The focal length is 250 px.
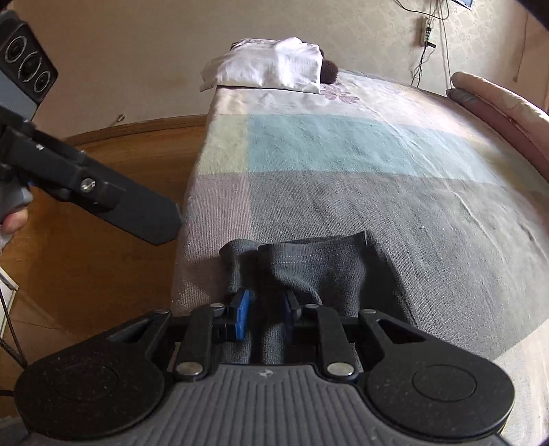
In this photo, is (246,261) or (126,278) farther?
(126,278)

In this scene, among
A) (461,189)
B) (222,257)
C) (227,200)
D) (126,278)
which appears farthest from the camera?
(126,278)

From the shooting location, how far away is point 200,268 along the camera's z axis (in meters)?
0.185

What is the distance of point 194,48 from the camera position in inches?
40.40

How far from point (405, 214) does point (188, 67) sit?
135.5 centimetres

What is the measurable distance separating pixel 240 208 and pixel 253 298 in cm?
10.6

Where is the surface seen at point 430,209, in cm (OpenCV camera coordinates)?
(17.9, -2.9, 23.7)

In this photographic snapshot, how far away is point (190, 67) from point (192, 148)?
46.0 cm

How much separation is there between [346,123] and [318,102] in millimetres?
101

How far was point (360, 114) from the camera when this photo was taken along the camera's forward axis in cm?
40.8

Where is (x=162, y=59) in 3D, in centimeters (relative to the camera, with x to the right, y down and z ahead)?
(-54.9, -94.1, 104.1)

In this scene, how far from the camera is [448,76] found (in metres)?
1.131

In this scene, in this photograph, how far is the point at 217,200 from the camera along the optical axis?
0.237m

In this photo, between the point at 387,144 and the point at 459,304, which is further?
the point at 387,144

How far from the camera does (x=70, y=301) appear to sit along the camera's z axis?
0.671 m

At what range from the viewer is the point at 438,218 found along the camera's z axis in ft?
0.748

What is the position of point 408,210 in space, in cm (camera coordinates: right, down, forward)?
(14.8, -2.6, 23.4)

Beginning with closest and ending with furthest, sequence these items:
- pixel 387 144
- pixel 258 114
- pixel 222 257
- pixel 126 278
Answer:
pixel 222 257 → pixel 387 144 → pixel 258 114 → pixel 126 278

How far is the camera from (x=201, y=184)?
0.833 feet

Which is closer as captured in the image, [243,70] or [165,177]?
[243,70]

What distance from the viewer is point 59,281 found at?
0.714 metres

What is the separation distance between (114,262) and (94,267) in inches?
3.33

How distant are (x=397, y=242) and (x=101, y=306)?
825 millimetres
